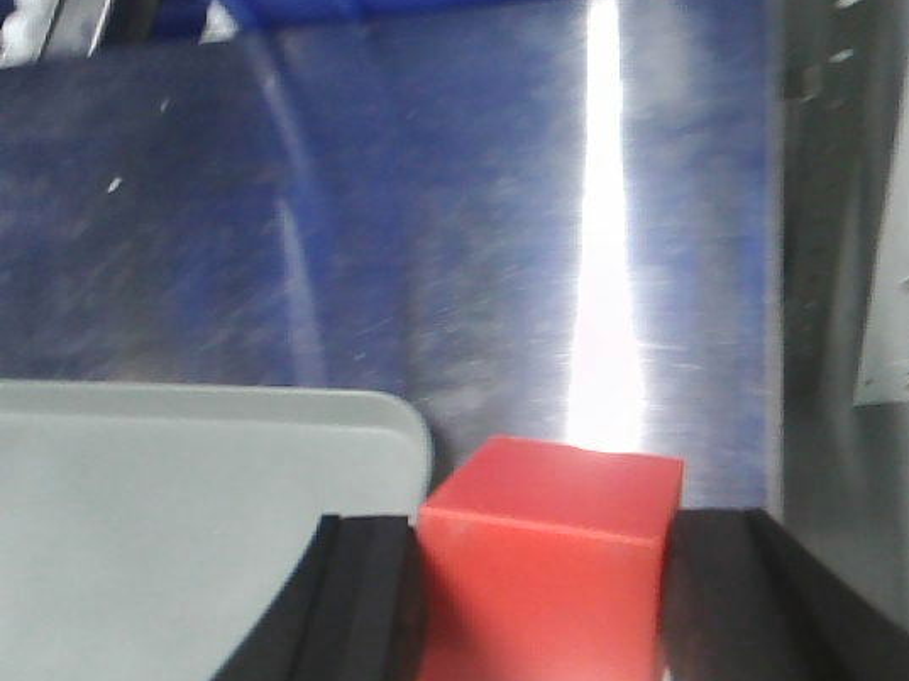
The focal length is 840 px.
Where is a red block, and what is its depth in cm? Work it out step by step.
Position in the image: (544, 539)
Opposite edges: (427, 584), (657, 612)
Apparent span = √((657 - 427)² + (612 - 584)²) = 232 px
Actual span ≈ 3.0 cm
Depth = focal length × actual span / apparent span = 840 × 3.0 / 232 = 10.9 cm
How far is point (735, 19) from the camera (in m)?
0.414
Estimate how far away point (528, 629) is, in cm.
11.1
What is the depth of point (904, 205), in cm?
80.9
